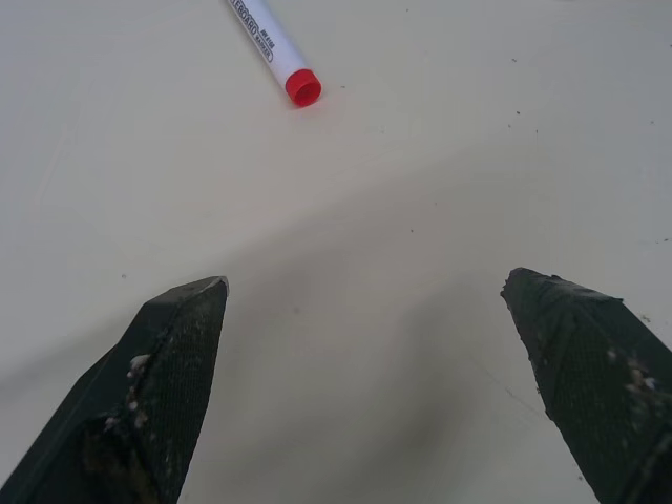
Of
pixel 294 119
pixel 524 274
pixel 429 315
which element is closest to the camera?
pixel 524 274

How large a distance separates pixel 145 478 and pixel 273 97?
14.7 centimetres

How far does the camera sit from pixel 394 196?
0.514ft

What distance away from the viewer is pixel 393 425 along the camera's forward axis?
12.1 cm

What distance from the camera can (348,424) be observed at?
12.0 centimetres

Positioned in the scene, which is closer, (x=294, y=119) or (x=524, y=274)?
(x=524, y=274)

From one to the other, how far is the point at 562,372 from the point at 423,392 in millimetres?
53

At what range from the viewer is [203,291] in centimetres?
8.7

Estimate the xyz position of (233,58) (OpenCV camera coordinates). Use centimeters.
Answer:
(-4.4, -8.4, 17.7)

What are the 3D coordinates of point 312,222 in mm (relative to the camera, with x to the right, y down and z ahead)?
(-9, -11, 151)

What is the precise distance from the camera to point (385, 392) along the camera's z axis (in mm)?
127

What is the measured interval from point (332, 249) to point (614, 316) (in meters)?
0.092

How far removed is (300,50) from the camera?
0.180 metres

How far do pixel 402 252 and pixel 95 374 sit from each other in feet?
0.346

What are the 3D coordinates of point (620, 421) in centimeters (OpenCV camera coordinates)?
(4.5, 2.7, 6.4)

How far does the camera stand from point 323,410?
12.1cm

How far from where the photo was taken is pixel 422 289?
0.141m

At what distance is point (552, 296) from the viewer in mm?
83

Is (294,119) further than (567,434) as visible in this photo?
Yes

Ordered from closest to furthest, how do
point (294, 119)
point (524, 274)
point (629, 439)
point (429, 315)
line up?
1. point (629, 439)
2. point (524, 274)
3. point (429, 315)
4. point (294, 119)

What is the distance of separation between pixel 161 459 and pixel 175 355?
0.053 feet

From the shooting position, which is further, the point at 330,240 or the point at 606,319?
the point at 330,240

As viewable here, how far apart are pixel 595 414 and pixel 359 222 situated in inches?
3.88
